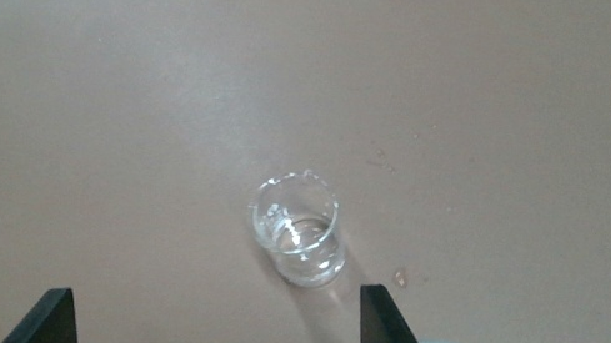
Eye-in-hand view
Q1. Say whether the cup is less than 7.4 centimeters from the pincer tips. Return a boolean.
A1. false

